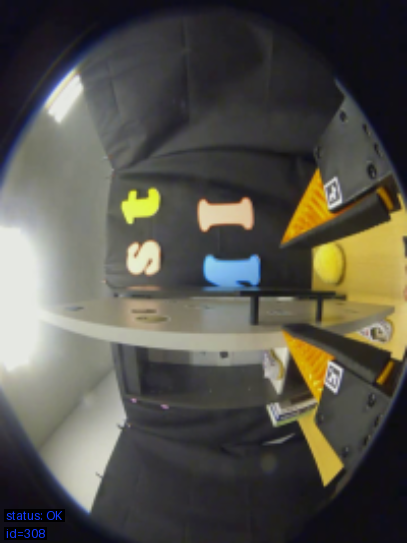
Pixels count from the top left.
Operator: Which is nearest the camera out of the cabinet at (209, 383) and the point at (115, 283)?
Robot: Should be the cabinet at (209, 383).
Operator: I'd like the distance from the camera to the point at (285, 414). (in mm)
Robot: 533 millimetres or so.
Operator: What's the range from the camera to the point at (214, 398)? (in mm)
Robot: It's about 512 millimetres away.
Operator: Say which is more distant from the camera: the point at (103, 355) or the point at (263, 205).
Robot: The point at (103, 355) sits farther back.
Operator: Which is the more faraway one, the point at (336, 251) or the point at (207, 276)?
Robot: The point at (207, 276).
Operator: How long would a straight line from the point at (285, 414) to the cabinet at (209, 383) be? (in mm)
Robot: Somewhere around 419 millimetres.
